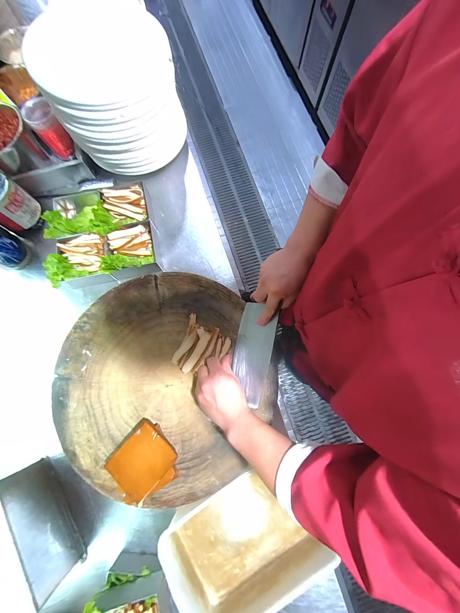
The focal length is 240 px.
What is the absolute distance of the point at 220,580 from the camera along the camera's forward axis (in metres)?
0.502

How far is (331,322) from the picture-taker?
1.044ft

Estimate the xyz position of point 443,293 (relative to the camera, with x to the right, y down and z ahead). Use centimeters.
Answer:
(15.7, -1.0, 18.0)

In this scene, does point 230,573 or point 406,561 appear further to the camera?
point 230,573

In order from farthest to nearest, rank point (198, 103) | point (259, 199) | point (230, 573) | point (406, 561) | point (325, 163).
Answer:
point (198, 103), point (259, 199), point (230, 573), point (325, 163), point (406, 561)

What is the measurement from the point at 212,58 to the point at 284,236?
4.954ft

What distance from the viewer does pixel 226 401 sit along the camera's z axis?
425mm

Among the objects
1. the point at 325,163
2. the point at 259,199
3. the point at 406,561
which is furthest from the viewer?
the point at 259,199

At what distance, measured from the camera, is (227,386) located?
43.8 cm

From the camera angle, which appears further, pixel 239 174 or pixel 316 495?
pixel 239 174

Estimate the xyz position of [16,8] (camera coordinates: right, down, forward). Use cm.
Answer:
(-66.8, -93.1, 76.3)

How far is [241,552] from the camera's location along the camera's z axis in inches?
20.19

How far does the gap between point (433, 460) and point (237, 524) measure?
49.3 centimetres

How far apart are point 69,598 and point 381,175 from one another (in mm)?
920

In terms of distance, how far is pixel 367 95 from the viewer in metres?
0.313

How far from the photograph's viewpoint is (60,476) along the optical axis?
0.557m

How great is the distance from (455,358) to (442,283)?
6.1 cm

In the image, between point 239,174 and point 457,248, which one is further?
point 239,174

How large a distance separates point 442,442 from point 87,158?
922 mm

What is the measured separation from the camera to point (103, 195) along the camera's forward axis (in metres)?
0.652

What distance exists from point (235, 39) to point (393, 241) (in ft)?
8.336

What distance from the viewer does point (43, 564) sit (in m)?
0.446

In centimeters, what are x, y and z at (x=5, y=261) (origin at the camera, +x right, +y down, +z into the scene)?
(-57.5, -11.6, 62.6)
